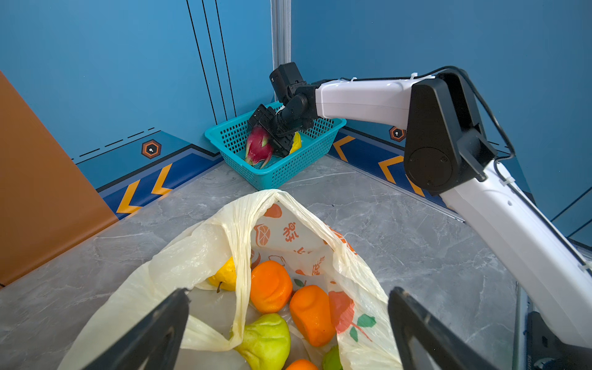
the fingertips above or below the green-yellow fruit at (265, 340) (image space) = Above.
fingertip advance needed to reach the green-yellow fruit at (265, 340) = 0.10 m.
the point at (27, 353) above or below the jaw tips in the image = Below.
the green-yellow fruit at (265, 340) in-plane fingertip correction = 0.03 m left, 0.21 m down.
